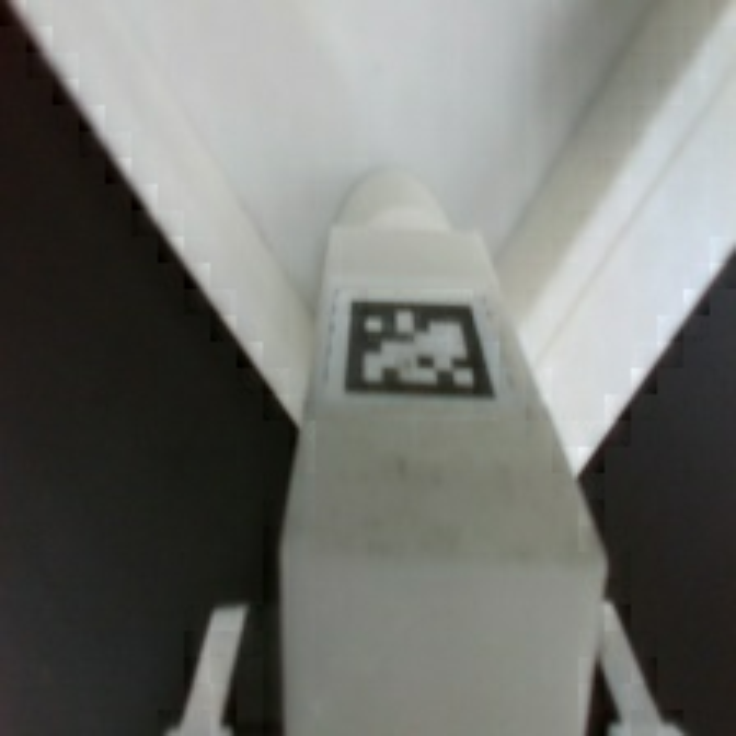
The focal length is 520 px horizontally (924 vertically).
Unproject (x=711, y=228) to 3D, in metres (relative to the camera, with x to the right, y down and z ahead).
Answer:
(0.075, -0.017, 0.116)

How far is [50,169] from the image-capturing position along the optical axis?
0.130 m

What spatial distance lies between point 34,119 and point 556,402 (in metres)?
0.132

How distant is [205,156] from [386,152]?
0.045 metres

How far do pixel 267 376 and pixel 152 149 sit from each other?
0.035 meters

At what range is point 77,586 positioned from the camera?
155 mm

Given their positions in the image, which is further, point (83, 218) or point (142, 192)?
point (83, 218)

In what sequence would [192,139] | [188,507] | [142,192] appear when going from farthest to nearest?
[188,507]
[192,139]
[142,192]

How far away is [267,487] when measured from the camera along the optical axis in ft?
0.503

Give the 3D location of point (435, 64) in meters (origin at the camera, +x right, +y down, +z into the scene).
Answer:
(0.015, -0.042, 0.130)

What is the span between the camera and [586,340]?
4.70 inches

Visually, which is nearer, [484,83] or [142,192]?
[142,192]

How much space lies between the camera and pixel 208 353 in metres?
0.143

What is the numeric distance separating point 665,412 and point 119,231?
0.517 ft

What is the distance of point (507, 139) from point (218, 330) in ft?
0.270

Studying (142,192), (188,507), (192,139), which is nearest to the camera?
(142,192)

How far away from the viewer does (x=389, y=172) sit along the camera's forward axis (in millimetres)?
133

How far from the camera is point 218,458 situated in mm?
150

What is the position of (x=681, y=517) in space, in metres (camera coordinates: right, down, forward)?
(0.098, 0.028, 0.166)

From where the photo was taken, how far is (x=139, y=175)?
0.105 meters

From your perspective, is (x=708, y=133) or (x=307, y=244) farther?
(x=307, y=244)

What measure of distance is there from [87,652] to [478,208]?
139 millimetres

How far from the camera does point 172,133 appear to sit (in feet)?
0.395
